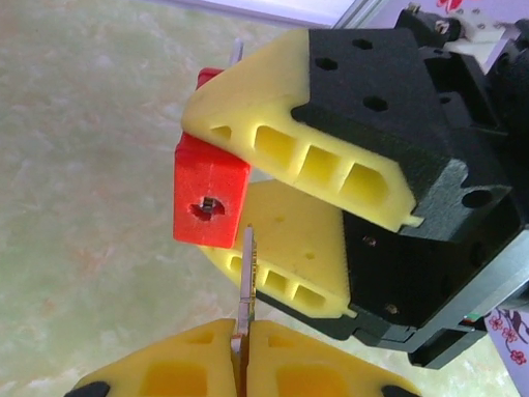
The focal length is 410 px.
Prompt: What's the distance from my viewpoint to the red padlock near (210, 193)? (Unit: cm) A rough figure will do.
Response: It's roughly 11 cm from the lens.

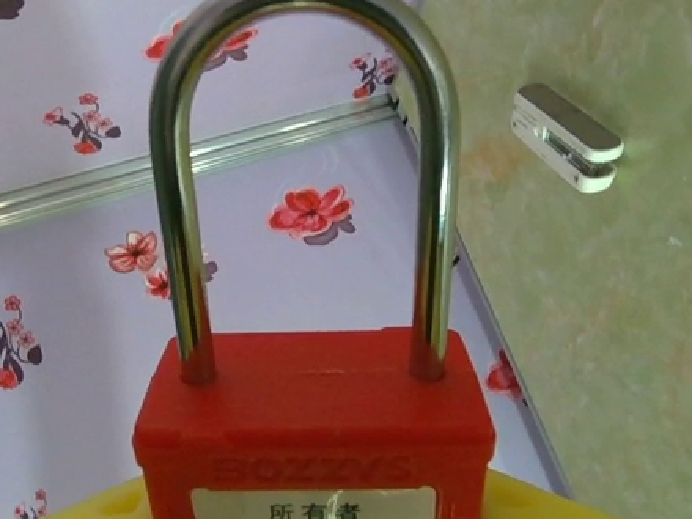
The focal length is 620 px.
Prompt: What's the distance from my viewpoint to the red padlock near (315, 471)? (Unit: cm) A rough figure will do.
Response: It's roughly 7 cm from the lens.

